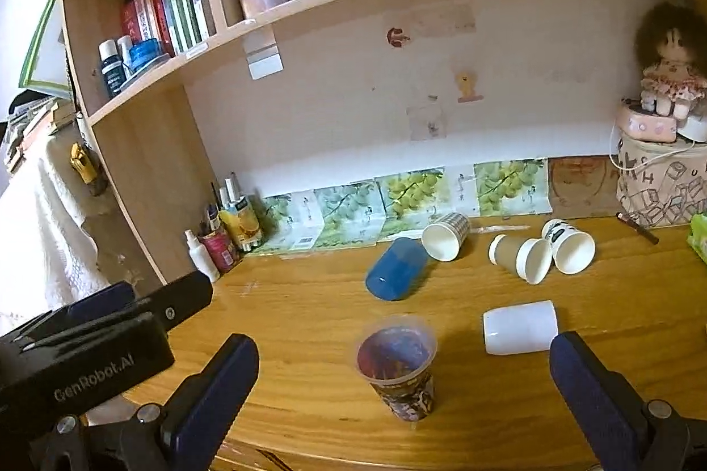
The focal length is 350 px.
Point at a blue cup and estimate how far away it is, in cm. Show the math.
Location: (398, 271)
Endpoints: (376, 297), (421, 244)
Span in pixels = √((421 − 376)² + (297 − 244)²) = 70 px
Real span ≈ 11.9 cm
Depth = focal length × real span / span in pixels = 350 × 11.9 / 70 = 59.5 cm
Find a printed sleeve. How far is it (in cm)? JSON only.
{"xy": [399, 364], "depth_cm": 39.0}
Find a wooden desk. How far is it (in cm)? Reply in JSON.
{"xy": [523, 415], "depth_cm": 34.2}
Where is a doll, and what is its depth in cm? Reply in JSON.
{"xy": [675, 74], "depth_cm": 43.4}
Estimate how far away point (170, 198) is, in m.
0.65
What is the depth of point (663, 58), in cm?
45.5
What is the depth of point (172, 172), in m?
0.66
